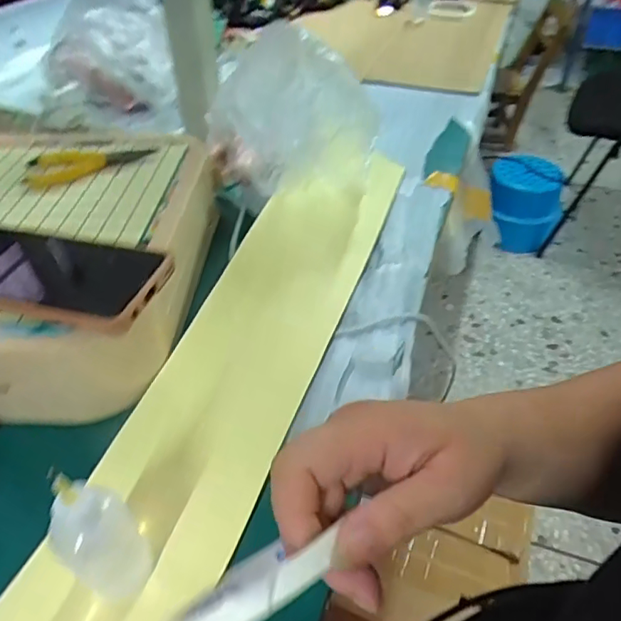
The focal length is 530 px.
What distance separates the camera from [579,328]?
142.5cm

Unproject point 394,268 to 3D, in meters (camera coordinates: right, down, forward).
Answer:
(0.077, -0.038, 0.486)

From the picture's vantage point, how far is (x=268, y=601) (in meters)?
0.183

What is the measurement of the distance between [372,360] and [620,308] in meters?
1.360

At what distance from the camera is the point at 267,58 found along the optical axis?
46.0 centimetres

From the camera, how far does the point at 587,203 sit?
183.8 cm

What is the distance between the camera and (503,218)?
1583 mm

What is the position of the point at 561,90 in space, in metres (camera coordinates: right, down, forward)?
(1.013, -0.886, 2.138)

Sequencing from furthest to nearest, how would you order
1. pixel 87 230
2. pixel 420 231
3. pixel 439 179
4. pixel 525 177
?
pixel 525 177
pixel 439 179
pixel 420 231
pixel 87 230

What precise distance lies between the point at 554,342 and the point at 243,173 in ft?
3.776

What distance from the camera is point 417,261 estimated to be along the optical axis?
49.7cm

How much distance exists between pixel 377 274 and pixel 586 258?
4.542 feet

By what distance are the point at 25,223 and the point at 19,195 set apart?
56mm

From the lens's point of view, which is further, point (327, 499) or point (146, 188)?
point (146, 188)

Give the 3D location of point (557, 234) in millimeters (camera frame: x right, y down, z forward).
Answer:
(794, -243, 1699)

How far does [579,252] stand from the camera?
166.0cm

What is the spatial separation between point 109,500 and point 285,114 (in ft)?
1.160

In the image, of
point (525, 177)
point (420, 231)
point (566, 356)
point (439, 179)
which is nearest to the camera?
point (420, 231)

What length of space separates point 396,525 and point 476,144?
0.609 meters

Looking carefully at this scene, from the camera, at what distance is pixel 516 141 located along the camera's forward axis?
6.947ft

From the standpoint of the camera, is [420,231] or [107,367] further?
[420,231]

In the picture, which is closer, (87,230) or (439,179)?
(87,230)

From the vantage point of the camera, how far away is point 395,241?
1.719 ft
